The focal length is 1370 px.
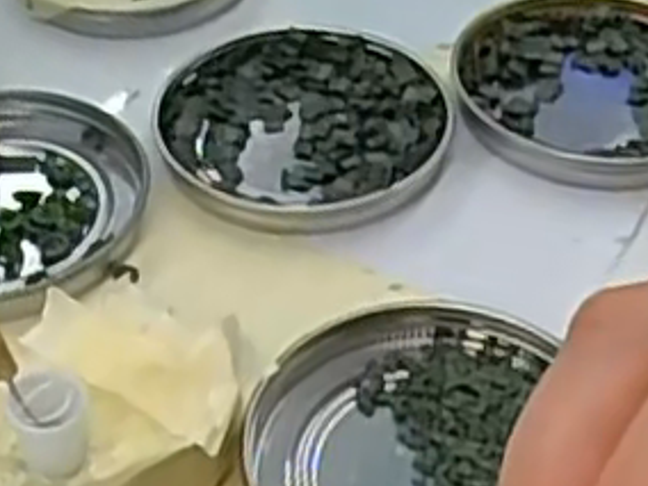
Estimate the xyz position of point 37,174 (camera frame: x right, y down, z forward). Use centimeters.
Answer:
(-7.6, -1.8, 35.9)

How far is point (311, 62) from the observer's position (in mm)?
391

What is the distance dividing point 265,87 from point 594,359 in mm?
239

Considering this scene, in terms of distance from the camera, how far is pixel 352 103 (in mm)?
380

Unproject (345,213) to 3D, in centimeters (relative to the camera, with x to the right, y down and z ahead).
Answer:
(0.5, -0.8, 34.6)

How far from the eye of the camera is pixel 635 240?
348 mm

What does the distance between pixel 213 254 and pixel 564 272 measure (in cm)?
8.8

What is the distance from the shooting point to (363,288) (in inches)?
13.24

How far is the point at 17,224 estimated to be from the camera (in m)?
0.346

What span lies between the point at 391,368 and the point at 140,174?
92mm

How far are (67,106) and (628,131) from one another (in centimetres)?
15.4

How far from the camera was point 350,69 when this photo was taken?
0.389 metres

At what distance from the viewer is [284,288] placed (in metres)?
0.341

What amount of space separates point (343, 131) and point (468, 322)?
0.252ft

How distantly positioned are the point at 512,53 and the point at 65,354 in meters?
0.178

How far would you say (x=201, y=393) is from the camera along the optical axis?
10.48 inches

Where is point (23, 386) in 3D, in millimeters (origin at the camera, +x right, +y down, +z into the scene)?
(-54, 26, 248)

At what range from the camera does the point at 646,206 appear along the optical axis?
355mm
